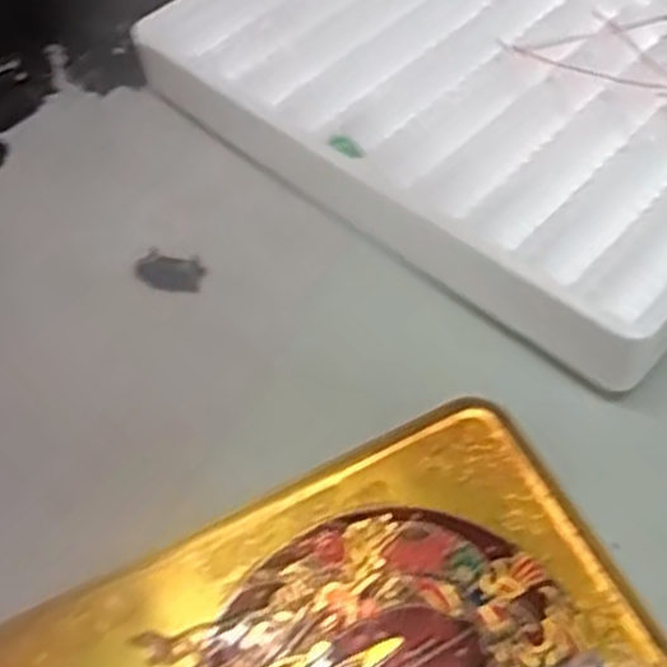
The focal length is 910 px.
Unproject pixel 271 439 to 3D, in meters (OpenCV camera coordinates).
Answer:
(-0.027, 0.046, 0.415)

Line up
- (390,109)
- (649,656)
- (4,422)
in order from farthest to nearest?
1. (390,109)
2. (4,422)
3. (649,656)

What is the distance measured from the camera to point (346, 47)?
0.515 meters

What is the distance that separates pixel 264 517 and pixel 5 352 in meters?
0.162

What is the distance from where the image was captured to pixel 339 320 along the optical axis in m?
0.438

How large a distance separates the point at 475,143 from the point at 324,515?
210 millimetres

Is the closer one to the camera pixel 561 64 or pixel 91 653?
pixel 91 653

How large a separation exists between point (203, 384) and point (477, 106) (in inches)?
8.24

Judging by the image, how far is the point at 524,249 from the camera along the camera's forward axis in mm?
427

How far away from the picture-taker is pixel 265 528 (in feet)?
1.240

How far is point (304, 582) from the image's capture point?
1.197ft

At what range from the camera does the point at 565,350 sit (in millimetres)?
404

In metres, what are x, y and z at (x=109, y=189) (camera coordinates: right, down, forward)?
(-0.125, -0.081, 0.508)

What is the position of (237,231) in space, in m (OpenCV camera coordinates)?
(-0.050, -0.055, 0.482)

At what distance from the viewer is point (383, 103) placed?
0.487 meters

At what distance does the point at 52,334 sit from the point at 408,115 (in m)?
0.214

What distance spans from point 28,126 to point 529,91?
29.8 centimetres

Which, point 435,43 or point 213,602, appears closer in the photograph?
point 213,602

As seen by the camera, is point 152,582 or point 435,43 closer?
point 152,582

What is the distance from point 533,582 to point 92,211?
0.988 feet

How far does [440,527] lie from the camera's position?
0.373 m

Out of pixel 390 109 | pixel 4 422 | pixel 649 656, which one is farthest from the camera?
pixel 390 109

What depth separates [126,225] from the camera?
1.613 ft
